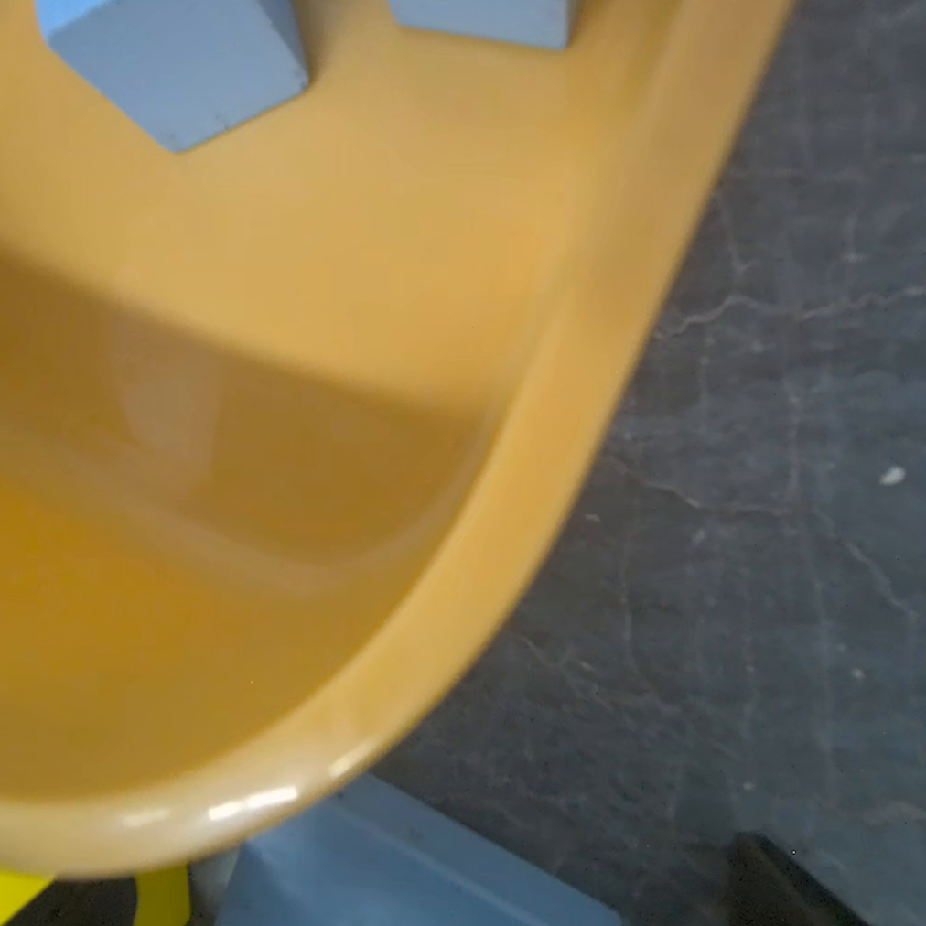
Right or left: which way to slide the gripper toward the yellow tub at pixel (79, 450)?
left
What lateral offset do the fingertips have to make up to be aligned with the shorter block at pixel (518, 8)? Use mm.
right 13 millimeters
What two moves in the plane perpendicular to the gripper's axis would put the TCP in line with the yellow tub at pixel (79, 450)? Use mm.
left 69 millimeters / up 45 millimeters
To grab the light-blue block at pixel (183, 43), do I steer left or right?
left
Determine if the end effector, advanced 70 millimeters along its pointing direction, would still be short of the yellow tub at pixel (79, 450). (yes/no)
no
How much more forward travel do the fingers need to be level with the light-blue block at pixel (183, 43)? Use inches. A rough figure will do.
2 inches
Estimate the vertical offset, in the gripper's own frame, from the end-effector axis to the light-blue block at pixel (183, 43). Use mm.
up 107 millimeters
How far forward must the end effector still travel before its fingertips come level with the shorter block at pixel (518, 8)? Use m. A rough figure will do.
0.05 meters
